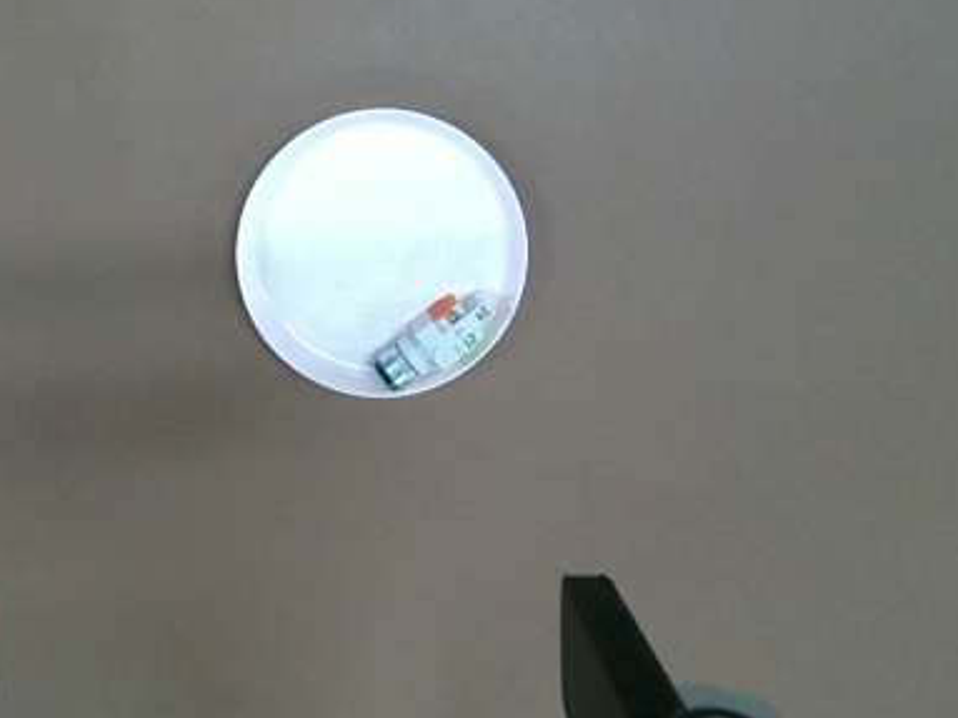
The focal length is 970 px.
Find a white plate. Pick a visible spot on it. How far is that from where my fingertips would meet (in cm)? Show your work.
Where the fingertips would meet: pixel (276, 596), depth ~ 16.4 cm
White plate: pixel (381, 213), depth ~ 62.4 cm
Ahead = object depth - fingertip depth = 62.4 - 16.4 = 46.0 cm
Right of the fingertips ~ 3.7 cm
Down from the fingertips ~ -7.9 cm
Total distance = sqrt(ahead**2 + right**2 + down**2) = sqrt(46.0**2 + 3.7**2 + (-7.9)**2) = 46.8 cm
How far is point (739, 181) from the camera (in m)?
0.626
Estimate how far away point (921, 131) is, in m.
0.623
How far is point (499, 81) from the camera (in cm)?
61.7
